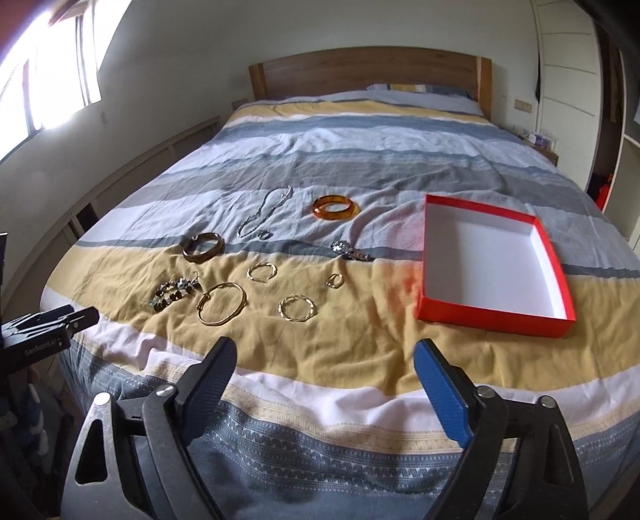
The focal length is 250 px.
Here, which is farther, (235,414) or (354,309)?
(354,309)

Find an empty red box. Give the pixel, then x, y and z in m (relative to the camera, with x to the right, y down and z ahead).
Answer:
[496, 316], at (0.175, 0.045, 0.206)

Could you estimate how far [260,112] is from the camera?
1.295 m

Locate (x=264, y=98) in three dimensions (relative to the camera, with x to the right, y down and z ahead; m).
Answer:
(-0.508, -1.433, 1.610)

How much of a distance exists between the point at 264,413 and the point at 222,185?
57.4 cm

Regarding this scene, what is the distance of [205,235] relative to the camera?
1.346 ft

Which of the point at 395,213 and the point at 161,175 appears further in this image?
the point at 161,175

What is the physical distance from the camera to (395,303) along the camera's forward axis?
0.881 ft

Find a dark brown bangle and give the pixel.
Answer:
(203, 247)

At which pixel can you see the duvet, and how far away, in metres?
(360, 344), 0.235 metres

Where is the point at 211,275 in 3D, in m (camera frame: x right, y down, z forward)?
(-0.165, 0.005, 0.328)

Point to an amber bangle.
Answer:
(335, 207)

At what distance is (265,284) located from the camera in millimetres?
306

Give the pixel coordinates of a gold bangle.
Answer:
(221, 308)

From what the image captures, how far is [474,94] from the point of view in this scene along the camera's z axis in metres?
1.204

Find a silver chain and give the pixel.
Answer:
(264, 214)

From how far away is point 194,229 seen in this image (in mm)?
428

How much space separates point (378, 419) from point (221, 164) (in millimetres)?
861

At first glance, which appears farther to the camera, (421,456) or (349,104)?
(349,104)

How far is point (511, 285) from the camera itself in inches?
10.25

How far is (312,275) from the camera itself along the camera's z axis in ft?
1.017

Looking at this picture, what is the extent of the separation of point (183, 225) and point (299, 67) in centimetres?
175.5

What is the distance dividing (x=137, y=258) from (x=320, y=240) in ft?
1.256
